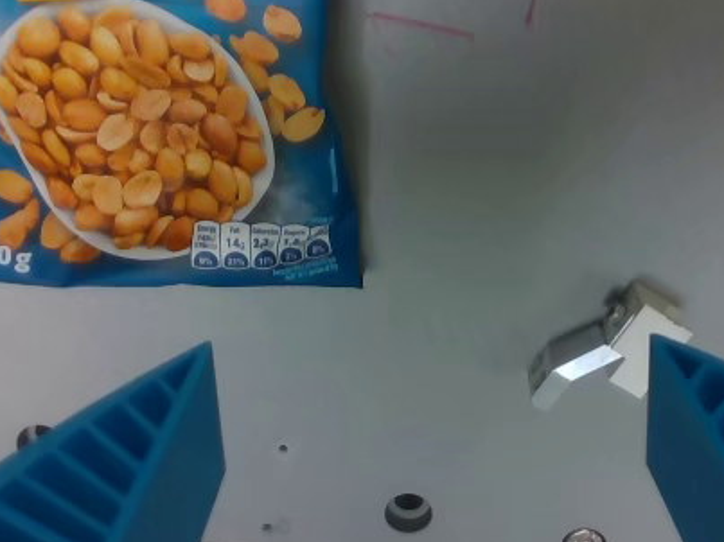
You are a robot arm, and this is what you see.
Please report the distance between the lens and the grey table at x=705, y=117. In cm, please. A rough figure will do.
29 cm
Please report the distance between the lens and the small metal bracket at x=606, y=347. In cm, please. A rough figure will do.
31 cm
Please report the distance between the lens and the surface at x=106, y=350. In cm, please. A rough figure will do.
33 cm
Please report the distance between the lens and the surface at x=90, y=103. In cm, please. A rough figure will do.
29 cm
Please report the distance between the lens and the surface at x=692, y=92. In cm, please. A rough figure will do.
29 cm
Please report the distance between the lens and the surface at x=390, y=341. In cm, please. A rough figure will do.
33 cm
